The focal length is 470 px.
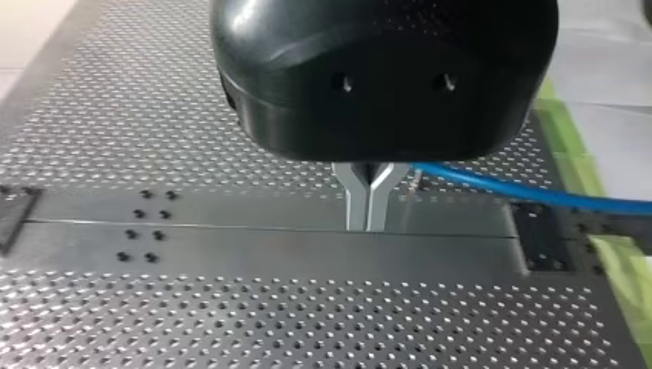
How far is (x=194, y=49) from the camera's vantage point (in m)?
0.779

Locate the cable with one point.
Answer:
[531,192]

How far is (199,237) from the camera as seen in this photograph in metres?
0.536

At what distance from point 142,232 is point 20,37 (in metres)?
0.506

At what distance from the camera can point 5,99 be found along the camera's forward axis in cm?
67.8

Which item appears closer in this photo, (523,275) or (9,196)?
(523,275)

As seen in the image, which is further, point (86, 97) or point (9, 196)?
point (86, 97)

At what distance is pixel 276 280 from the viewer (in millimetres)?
506

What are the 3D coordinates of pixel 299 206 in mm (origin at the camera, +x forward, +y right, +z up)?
(571, -39, -10)

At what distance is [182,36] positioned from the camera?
0.802 m

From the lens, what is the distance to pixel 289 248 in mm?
532

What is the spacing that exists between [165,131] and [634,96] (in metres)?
0.729

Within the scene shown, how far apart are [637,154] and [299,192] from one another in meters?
0.478

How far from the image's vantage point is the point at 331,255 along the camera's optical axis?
20.76 inches

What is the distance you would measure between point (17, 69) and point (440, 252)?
69.7 cm

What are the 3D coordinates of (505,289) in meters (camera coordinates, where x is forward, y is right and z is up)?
(0.510, 0.189, -0.099)

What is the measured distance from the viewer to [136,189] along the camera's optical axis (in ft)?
1.894

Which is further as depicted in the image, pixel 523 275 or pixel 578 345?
pixel 523 275
